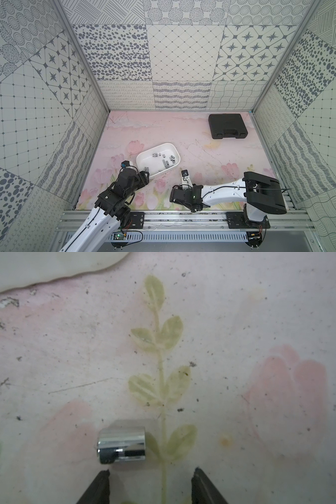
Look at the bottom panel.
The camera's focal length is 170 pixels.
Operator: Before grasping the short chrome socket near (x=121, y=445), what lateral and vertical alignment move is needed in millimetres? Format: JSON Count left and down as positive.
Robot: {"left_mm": 16, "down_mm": -16}
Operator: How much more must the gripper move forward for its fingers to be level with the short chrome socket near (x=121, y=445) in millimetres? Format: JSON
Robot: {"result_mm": 8}
